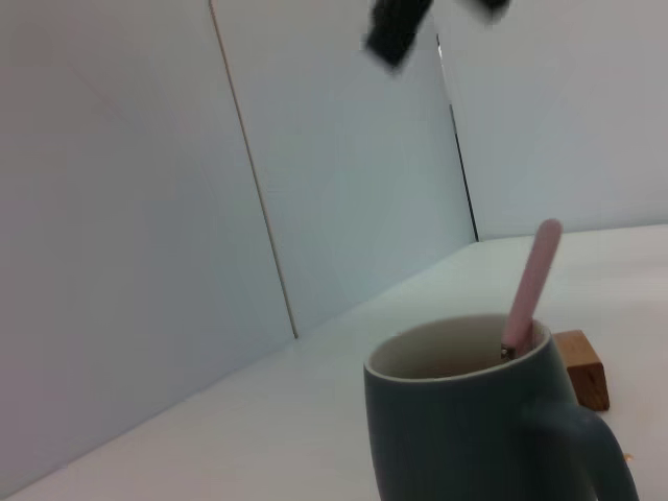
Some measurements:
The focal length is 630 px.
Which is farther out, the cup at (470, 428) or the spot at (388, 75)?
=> The spot at (388, 75)
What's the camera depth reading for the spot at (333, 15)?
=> Roughly 28.2 inches
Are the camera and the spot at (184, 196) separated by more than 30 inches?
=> No
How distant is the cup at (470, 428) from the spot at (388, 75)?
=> Roughly 25.5 inches
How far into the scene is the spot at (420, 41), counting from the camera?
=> Roughly 33.2 inches
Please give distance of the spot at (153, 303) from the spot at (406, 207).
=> Roughly 15.0 inches
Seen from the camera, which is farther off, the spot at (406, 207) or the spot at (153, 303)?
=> The spot at (406, 207)
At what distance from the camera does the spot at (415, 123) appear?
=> Roughly 32.7 inches
